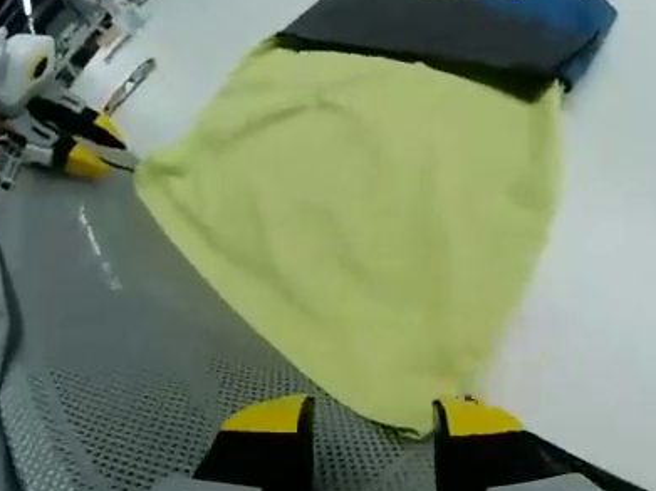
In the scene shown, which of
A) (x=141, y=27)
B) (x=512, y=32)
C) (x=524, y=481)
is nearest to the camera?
(x=524, y=481)

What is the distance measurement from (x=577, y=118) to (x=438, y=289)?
14.7cm

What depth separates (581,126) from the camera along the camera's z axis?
174 millimetres

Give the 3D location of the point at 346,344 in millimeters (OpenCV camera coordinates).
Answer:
(9, 53, 184)

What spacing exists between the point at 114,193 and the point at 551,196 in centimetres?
37.8

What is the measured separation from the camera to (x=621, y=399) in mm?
113

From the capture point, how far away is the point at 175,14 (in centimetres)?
71.5

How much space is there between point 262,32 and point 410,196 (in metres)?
0.35

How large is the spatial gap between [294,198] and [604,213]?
20.0 cm

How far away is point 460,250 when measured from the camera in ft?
0.59

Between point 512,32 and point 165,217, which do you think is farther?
point 165,217

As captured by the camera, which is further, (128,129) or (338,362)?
(128,129)

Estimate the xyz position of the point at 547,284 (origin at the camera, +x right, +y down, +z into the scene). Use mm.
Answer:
(110, 20, 154)

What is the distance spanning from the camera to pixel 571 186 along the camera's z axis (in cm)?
16.5

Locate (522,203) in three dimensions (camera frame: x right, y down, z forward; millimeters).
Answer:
(106, -23, 173)

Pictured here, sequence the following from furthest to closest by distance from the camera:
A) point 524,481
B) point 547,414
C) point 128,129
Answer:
point 128,129 > point 547,414 > point 524,481

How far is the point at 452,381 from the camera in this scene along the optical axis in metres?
0.15

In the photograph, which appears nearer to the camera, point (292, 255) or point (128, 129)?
point (292, 255)

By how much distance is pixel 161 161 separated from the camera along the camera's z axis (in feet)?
1.10

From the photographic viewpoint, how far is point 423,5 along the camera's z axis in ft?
0.92

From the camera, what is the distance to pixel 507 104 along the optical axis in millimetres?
202

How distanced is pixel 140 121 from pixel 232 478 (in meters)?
0.54
